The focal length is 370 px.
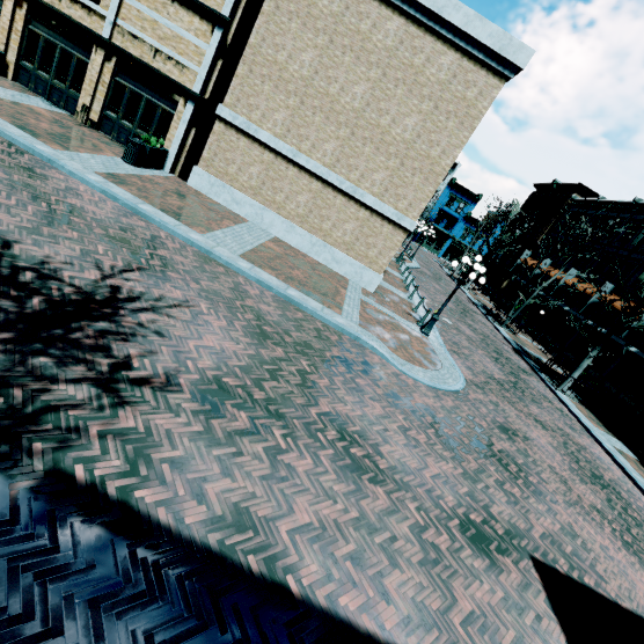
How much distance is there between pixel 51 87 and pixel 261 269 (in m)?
13.1

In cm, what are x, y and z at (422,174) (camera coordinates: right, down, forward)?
(402, -595, 1466)

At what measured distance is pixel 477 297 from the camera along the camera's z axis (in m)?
38.8

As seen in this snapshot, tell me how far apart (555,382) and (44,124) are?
85.4 ft

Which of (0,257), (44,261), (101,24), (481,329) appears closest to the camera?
(0,257)

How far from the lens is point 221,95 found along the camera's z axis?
15795 millimetres

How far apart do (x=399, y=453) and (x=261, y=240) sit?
32.4 feet

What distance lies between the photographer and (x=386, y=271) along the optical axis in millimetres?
23065

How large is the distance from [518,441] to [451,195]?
179 feet

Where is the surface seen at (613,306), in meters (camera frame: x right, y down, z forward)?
(20.38, -1.13, 25.79)

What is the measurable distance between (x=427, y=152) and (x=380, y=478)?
12.7m

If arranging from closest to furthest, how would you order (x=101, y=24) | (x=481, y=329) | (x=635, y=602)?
1. (x=635, y=602)
2. (x=101, y=24)
3. (x=481, y=329)

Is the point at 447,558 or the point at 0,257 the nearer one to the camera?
the point at 447,558

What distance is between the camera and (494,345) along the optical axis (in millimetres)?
21408

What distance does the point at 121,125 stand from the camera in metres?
15.5

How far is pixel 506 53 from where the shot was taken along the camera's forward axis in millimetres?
12739

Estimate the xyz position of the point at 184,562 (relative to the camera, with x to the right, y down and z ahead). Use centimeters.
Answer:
(-135, 236, 374)

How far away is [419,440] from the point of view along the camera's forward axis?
8048mm

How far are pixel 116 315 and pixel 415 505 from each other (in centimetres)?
593

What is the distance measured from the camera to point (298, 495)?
16.9 ft

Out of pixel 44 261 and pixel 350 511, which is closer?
pixel 350 511

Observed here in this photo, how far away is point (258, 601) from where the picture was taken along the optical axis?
379 cm

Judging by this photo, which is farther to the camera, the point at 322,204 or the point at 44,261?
the point at 322,204
